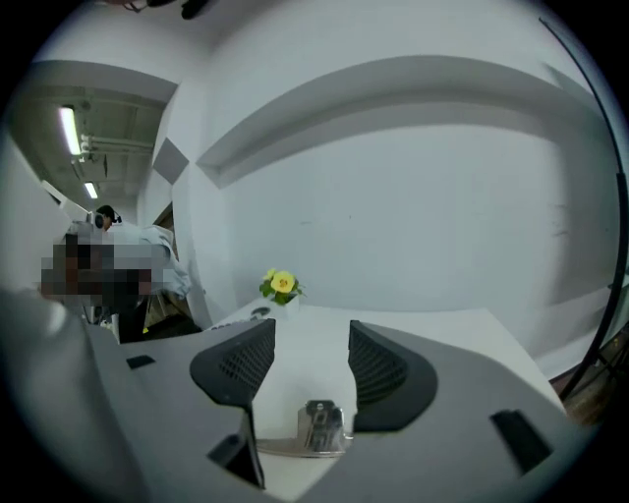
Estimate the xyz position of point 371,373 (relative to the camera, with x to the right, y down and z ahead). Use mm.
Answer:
(30, 68, 64)

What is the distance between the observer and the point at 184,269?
1.462 feet

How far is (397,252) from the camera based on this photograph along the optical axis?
447 millimetres

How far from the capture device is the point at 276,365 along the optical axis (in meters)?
0.248

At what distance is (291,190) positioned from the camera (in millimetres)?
565

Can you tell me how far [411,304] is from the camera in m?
0.448

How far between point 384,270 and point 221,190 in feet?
3.052

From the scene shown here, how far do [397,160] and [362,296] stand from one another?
0.478 m

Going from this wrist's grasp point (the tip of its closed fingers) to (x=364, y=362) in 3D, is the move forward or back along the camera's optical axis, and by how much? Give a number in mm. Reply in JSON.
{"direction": "back", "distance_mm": 35}

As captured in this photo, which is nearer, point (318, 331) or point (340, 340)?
point (340, 340)

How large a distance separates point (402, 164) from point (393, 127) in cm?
13.5

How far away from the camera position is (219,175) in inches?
29.02

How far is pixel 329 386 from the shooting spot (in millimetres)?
202

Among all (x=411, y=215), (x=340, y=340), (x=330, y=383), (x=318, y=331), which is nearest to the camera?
(x=330, y=383)

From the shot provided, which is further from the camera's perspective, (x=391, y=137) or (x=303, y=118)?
(x=303, y=118)

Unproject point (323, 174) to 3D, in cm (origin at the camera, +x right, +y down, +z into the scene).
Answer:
(2.6, -26.9, 50.1)

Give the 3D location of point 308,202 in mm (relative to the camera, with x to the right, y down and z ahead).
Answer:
(-32, -175, 546)

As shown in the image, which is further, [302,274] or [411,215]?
[302,274]

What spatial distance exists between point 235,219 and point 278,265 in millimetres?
359

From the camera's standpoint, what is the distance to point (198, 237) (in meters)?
0.648

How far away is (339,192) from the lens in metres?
0.492

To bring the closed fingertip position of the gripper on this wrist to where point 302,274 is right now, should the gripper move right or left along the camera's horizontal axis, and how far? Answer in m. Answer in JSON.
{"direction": "left", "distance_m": 0.053}

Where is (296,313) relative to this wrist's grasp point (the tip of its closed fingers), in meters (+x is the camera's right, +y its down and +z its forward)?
(-0.055, 0.145, 0.322)

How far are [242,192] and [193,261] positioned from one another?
1.503 ft

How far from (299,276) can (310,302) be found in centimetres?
12.1

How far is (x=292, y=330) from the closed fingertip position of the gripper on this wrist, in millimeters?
308

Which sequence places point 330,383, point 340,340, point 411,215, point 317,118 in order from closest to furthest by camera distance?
point 330,383 → point 340,340 → point 411,215 → point 317,118
